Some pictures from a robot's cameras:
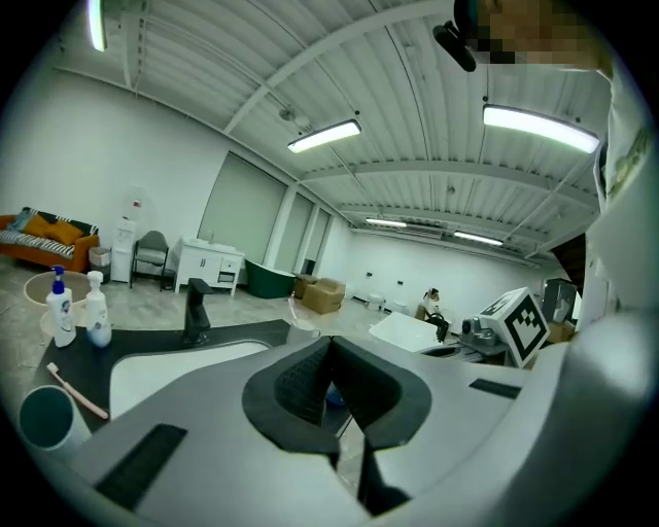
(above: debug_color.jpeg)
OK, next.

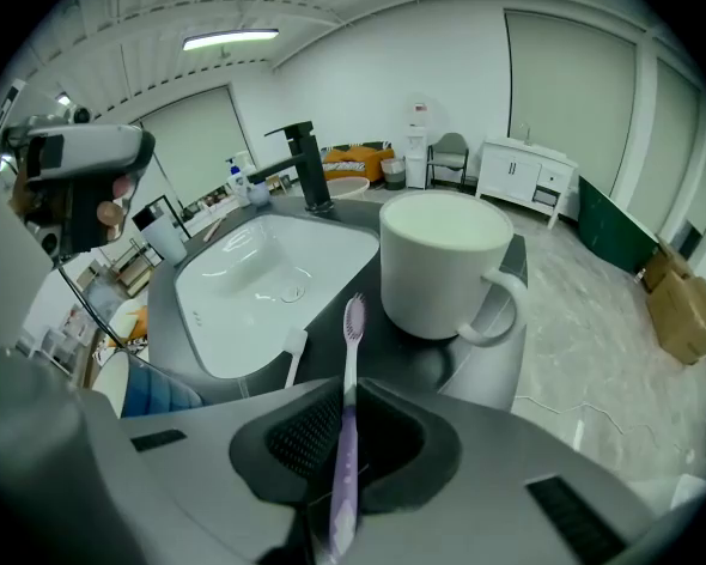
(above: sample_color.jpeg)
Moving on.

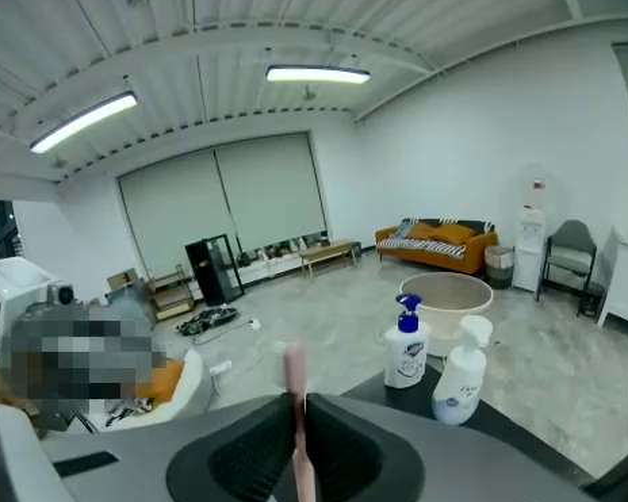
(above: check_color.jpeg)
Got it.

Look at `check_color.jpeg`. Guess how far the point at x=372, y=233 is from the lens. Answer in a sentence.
The camera is 4.51 meters from the point at x=372, y=233.
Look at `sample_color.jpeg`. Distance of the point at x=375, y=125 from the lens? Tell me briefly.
Depth: 2.50 meters.
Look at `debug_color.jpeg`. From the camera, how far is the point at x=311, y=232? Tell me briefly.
Approximately 4.58 meters.
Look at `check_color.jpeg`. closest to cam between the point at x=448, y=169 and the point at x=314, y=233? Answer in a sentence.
The point at x=448, y=169 is closest.
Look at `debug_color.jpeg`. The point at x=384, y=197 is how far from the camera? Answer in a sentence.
It's 3.70 meters away.
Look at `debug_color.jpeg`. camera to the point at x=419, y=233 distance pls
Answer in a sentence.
I'd say 4.68 meters.
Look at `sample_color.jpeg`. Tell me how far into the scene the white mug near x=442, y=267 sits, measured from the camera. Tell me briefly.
Close to 0.09 meters.
